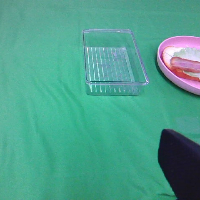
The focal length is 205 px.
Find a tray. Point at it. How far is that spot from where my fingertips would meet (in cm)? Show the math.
Where the fingertips would meet: at (76, 144), depth ≈ 12.1 cm
Tray: at (112, 63), depth ≈ 53.9 cm
Ahead = object depth − fingertip depth = 53.9 − 12.1 = 41.8 cm
Right of the fingertips ≈ 9.5 cm
Down from the fingertips ≈ -10.4 cm
Distance = √(ahead² + right² + down²) = √(41.8² + 9.5² + (-10.4)²) = 44.1 cm
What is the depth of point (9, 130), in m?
0.40
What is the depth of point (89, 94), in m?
0.47
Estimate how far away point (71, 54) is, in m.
0.56
